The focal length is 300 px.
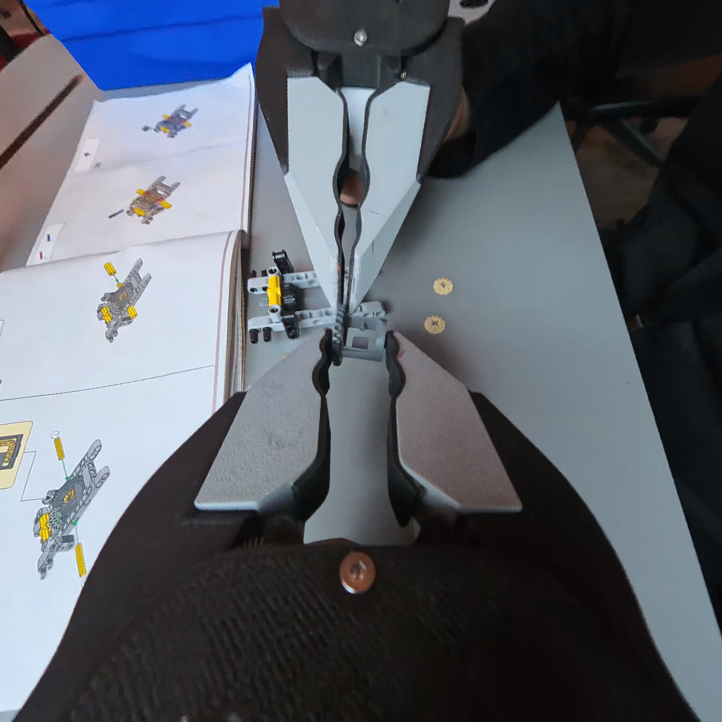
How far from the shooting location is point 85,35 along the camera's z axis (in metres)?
0.338

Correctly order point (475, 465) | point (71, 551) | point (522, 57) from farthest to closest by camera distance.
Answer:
point (522, 57), point (71, 551), point (475, 465)

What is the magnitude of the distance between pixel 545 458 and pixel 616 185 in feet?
5.096

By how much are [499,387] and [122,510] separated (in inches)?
8.50

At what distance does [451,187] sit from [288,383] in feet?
0.744

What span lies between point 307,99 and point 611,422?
212mm

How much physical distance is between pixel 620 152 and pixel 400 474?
1.756 metres

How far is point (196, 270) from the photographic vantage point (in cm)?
21.5

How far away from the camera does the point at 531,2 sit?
21.7 centimetres

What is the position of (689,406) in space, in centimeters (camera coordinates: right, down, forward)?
(18.9, 2.6, 17.4)

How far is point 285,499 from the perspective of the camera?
0.066 metres

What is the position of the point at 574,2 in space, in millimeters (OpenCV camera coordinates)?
(153, -256, 216)

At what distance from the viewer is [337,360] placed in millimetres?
138

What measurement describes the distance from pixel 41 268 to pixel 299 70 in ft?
0.819

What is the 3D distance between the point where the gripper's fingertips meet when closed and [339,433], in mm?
60

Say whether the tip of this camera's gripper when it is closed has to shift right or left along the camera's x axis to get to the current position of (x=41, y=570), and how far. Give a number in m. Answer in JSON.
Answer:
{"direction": "left", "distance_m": 0.163}

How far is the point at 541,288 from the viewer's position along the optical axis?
0.640 ft

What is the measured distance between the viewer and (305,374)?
0.101m

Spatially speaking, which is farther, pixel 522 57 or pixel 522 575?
pixel 522 57

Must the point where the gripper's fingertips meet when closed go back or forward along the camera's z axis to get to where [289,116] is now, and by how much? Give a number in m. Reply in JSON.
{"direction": "back", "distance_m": 0.021}

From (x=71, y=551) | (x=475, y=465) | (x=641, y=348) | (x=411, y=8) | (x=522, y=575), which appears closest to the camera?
(x=522, y=575)

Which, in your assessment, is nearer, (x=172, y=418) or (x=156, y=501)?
(x=156, y=501)

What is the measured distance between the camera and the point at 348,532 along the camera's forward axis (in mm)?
149

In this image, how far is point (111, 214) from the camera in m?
0.271

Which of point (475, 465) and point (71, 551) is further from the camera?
point (71, 551)

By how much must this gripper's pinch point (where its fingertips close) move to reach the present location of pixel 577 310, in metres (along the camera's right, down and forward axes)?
(0.133, -0.016, 0.033)

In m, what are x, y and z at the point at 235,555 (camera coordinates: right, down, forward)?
(-0.022, 0.033, 0.052)
